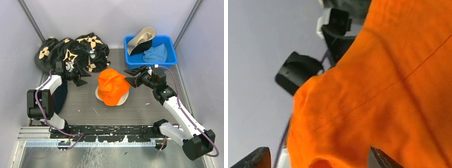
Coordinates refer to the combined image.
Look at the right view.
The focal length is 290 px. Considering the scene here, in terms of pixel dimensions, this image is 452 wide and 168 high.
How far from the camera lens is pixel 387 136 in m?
0.179

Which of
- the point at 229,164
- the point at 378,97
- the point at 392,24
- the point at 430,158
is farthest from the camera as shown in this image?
the point at 229,164

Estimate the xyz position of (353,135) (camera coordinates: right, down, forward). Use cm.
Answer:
(0.8, 3.2, 17.9)

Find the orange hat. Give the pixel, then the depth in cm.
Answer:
(422,108), 18.0 cm

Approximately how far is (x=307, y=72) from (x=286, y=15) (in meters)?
0.402

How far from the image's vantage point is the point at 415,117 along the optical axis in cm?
17.8

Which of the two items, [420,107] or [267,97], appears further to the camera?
[267,97]

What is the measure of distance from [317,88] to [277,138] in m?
0.647

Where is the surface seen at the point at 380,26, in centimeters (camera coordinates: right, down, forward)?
(3.0, -4.2, 22.4)

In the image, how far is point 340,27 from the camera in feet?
1.661

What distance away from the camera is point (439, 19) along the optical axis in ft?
0.607

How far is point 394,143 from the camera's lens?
0.581 feet

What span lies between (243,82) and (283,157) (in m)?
0.392

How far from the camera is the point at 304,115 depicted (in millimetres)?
195

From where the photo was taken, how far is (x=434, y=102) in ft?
0.581

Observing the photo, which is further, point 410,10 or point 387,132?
point 410,10

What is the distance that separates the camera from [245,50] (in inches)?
32.39

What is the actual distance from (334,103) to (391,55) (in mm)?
51
